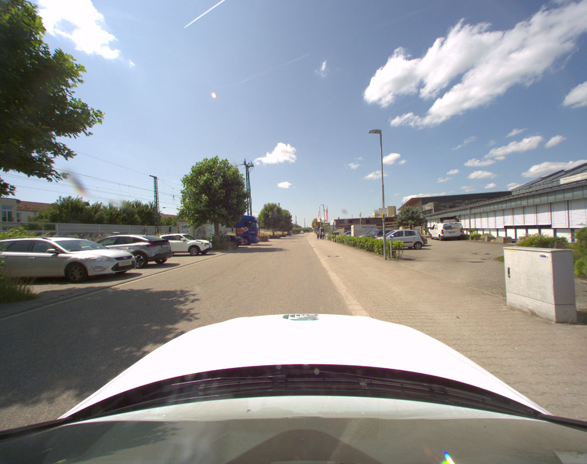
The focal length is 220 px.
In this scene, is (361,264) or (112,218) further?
(112,218)

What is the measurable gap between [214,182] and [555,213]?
23.1 metres

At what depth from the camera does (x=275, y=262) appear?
11265 millimetres

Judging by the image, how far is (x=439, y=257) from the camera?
11137mm

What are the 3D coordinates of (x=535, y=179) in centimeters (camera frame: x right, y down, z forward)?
(2967, -626, 2744)

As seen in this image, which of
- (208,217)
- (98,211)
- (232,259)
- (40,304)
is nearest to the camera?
(40,304)

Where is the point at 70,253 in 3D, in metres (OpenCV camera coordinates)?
(-7.45, 0.73, 7.20)

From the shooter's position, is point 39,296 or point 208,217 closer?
point 39,296

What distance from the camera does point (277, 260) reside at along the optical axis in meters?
11.9

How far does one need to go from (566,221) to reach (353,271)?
1335cm

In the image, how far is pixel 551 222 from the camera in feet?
42.2

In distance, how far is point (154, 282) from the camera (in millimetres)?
7194

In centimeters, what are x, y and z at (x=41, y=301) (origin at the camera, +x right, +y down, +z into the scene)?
(-603, 164, 517)

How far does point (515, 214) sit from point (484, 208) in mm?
3382

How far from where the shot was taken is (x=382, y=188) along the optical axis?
36.3 ft

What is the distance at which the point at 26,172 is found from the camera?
5562 millimetres

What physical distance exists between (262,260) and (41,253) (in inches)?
320

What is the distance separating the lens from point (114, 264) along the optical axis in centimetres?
752

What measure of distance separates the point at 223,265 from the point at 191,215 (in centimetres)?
1073

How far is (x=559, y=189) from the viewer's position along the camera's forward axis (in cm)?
1175

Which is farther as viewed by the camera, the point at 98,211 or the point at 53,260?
the point at 98,211

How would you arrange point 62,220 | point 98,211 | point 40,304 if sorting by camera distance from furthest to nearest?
point 98,211, point 62,220, point 40,304

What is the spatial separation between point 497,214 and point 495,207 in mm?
765
